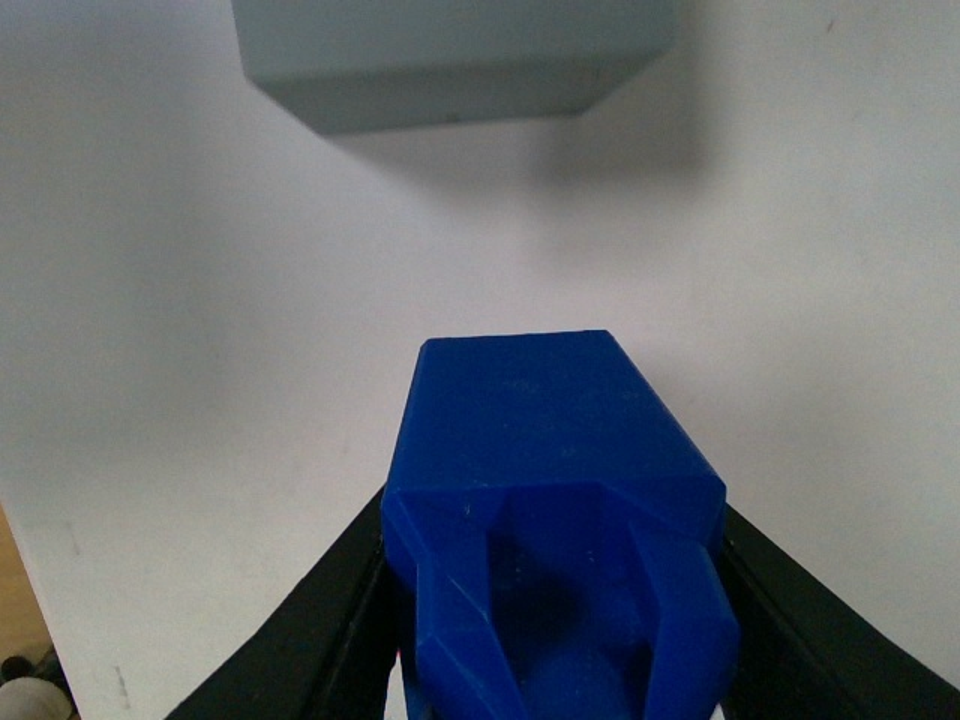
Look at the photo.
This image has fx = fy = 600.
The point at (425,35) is 0.083 m above the table.
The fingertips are 0.128 m off the table.
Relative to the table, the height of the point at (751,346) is 0.000 m.
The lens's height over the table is 0.220 m.
